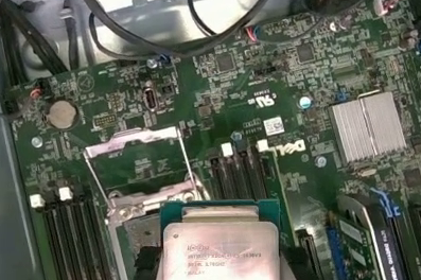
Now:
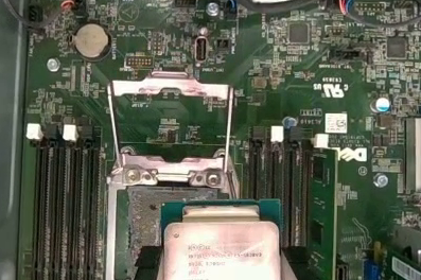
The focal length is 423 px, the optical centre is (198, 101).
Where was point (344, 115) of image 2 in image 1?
[278, 118]
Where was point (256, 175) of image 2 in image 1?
[221, 186]
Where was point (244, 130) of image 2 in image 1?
[203, 152]
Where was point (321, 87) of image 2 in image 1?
[255, 101]
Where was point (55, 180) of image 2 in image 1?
[64, 234]
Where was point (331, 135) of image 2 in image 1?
[272, 136]
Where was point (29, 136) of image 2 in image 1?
[33, 205]
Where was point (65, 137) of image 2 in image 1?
[62, 198]
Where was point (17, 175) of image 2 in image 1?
[32, 238]
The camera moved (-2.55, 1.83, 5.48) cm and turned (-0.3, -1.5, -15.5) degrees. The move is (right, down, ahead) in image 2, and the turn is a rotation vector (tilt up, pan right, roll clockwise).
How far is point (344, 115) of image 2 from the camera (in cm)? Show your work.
Same point in image 1: (278, 118)
Lens distortion: small
With the camera's turn undone = (278, 118) rotated by (0.3, 1.5, 15.5) degrees = (282, 138)
Disparity in x = 282 - 344 = -62 px
Pixels from centre = 282 - 198 = 84 px
Depth = (focal length * move right - pixels from centre * move ahead) / disparity = (423 * (-2.55) - 84 * 5.48) / (-62) = (-1078.65 - 460.32) / (-62) = -1538.97 / (-62) = 24.8 cm
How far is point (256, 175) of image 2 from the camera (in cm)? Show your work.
Same point in image 1: (221, 186)
Lens distortion: small
With the camera's turn undone = (221, 186) rotated by (0.3, 1.5, 15.5) degrees = (209, 188)
Disparity in x = 209 - 256 = -47 px
Pixels from centre = 209 - 198 = 11 px
Depth = (focal length * move right - pixels from centre * move ahead) / disparity = (423 * (-2.55) - 11 * 5.48) / (-47) = (-1078.65 - 60.28) / (-47) = -1138.93 / (-47) = 24.2 cm
